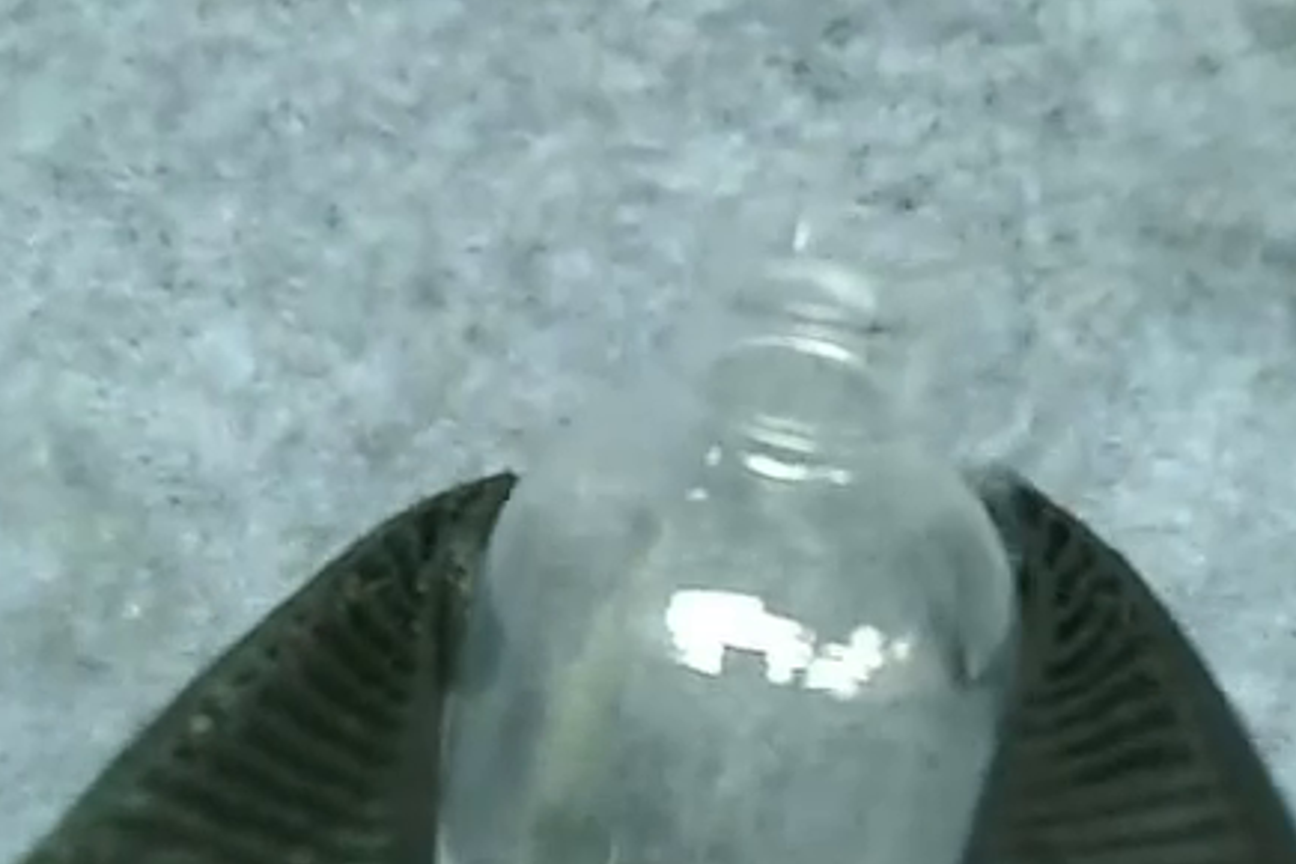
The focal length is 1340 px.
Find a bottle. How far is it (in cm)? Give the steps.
Location: (728, 695)
Edges: (475, 592), (1013, 627)
Size in the image = √((1013 − 475)² + (627 − 592)²) = 539 px
Actual size ≈ 4.1 cm
Depth = focal length × actual size ÷ size in the image = 1340 × 4.1 ÷ 539 = 10.2 cm
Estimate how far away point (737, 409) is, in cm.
10.7
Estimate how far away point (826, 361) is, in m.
0.112
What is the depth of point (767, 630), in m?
0.098
